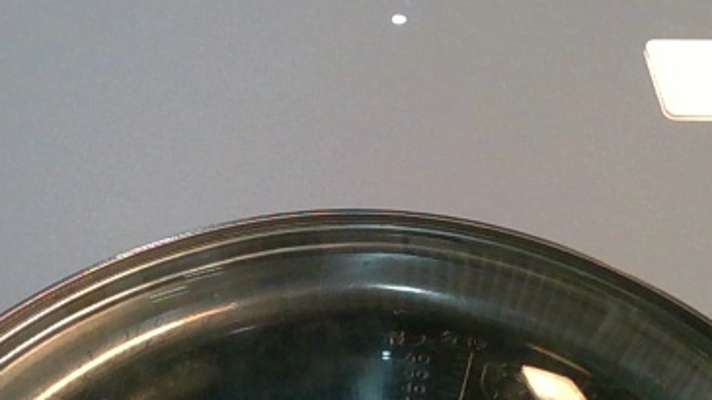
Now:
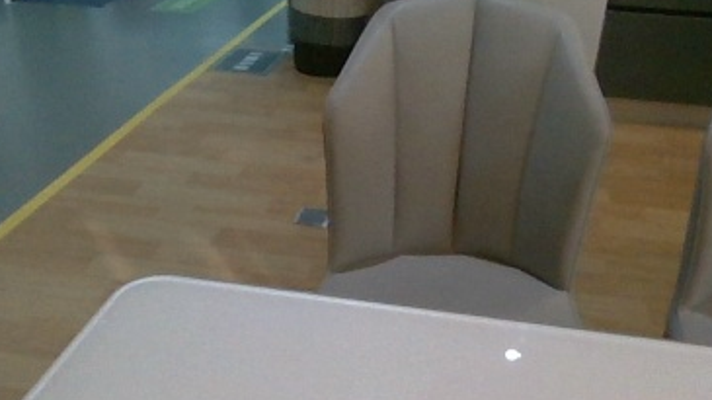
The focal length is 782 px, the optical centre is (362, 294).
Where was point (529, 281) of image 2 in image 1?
out of view
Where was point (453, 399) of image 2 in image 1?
[156, 35]
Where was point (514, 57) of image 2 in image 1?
out of view
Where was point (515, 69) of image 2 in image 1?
out of view
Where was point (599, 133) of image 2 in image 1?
out of view
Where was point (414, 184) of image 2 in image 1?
out of view
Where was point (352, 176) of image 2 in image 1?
out of view
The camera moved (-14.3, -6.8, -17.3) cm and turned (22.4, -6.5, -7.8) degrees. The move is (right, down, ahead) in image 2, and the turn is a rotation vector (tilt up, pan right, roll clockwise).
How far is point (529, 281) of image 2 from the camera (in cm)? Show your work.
In image 1: out of view, so can't triangulate
Depth by eye: about 142.9 cm
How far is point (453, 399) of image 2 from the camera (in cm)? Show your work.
In image 1: (156, 35)
Lens distortion: small
With the camera's turn undone = (156, 35) rotated by (-22.4, 6.5, 7.8) degrees = (272, 333)
Parallax in x = 272 - 453 = -181 px
Pixels from centre = 272 - 362 = -90 px
Depth = (focal length * move right - pixels from centre * move ahead) / parallax = (782 * (-14.3) - (-90) * (-17.3)) / (-181) = (-11182.6 - 1557) / (-181) = -12739.6 / (-181) = 70.4 cm
